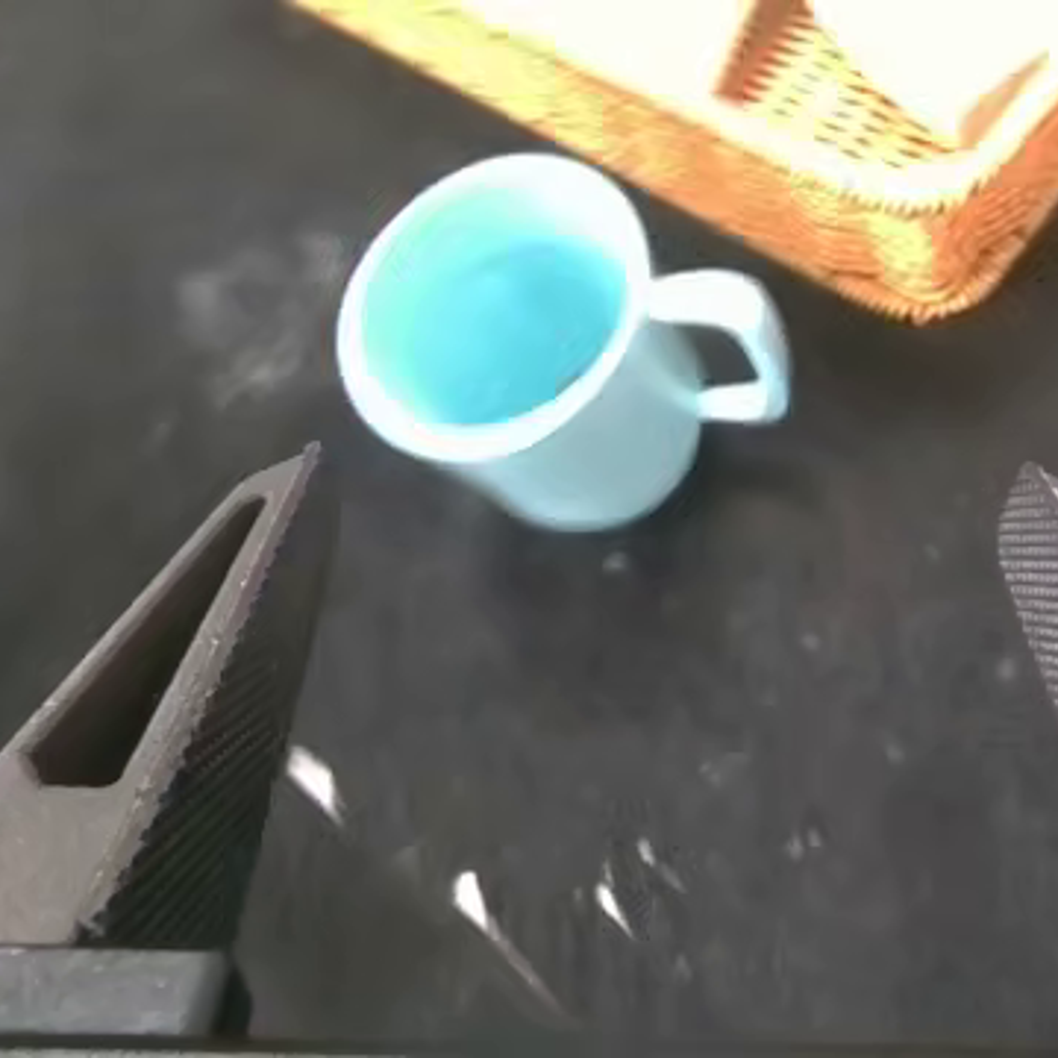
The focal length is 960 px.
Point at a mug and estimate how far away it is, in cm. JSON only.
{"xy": [521, 362], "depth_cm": 28.3}
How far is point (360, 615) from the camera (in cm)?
32.8
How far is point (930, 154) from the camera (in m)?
0.302
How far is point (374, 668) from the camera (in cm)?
32.1
